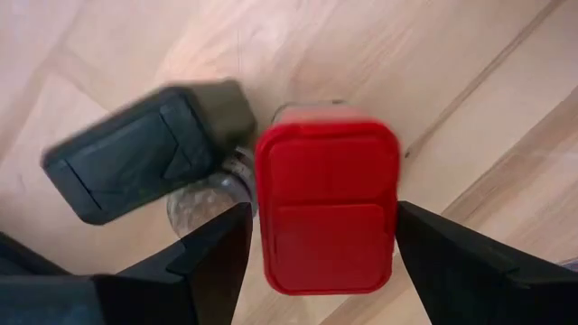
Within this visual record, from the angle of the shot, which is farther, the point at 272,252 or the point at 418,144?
the point at 418,144

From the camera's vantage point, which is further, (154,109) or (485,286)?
(154,109)

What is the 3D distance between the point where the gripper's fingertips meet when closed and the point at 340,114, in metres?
0.040

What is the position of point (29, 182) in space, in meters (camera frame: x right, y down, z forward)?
(-0.165, 0.011, 0.182)

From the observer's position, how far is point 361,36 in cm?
15.6

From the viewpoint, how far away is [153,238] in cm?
19.4

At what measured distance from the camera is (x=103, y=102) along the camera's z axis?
167 millimetres

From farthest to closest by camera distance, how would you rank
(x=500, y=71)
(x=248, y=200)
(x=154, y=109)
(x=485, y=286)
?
(x=500, y=71) > (x=248, y=200) > (x=154, y=109) > (x=485, y=286)

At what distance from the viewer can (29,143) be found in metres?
0.175

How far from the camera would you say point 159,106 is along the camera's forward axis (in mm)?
87

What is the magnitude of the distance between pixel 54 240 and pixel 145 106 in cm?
17.1

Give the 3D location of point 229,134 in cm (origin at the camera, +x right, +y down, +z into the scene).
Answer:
(-2.3, -1.2, 11.0)

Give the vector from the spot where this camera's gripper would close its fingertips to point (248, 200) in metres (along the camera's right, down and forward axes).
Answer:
(-0.030, -0.002, 0.029)

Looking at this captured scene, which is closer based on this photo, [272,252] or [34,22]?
[272,252]

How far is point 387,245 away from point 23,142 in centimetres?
21.3

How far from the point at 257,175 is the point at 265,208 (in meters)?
0.012

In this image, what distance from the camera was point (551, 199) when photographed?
7.16 inches

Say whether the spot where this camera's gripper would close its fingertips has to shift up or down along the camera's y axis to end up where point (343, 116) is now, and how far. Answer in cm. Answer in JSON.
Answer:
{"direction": "up", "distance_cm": 3.6}

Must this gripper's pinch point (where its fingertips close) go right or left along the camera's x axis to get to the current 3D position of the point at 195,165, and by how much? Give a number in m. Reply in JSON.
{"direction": "left", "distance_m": 0.041}

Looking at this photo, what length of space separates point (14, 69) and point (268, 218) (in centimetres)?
17.5

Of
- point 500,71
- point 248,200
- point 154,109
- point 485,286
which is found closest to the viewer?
point 485,286

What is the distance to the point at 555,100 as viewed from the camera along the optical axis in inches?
6.47

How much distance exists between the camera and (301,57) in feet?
0.522

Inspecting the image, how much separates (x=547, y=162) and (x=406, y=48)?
0.112 metres

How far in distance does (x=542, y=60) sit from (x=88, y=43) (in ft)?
0.815

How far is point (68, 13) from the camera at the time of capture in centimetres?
15.4

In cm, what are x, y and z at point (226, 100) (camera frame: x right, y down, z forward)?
(-2.8, -2.8, 12.7)
